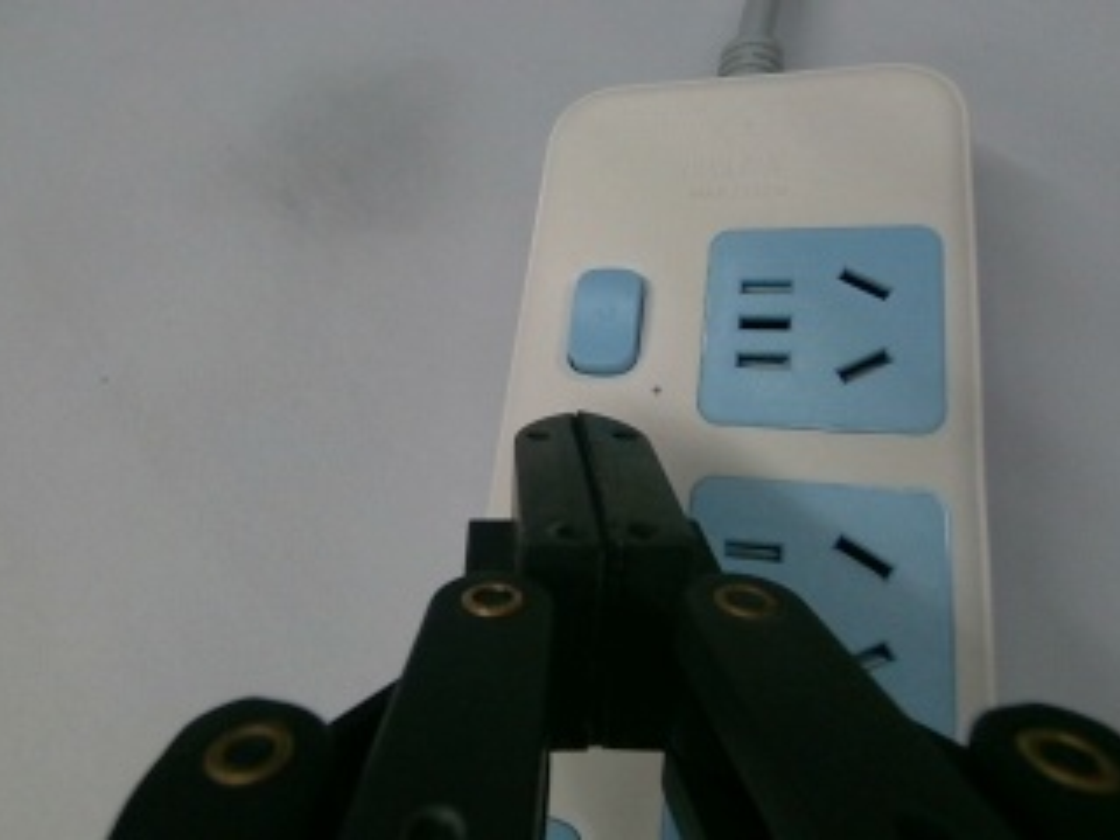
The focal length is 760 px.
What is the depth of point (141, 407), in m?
0.19
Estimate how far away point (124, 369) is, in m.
0.19
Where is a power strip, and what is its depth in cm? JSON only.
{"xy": [750, 288], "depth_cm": 12.2}
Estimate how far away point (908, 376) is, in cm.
10.9
